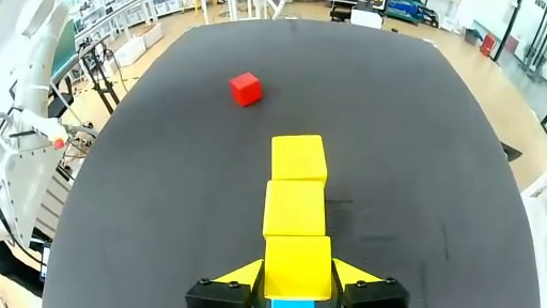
<question>the end yellow cube at pixel (x=297, y=155), width</question>
<answer>Roughly 3.0 cm</answer>
<question>Distance of the end yellow cube at pixel (x=297, y=155) from the lens?</question>
<answer>Roughly 12.7 cm</answer>
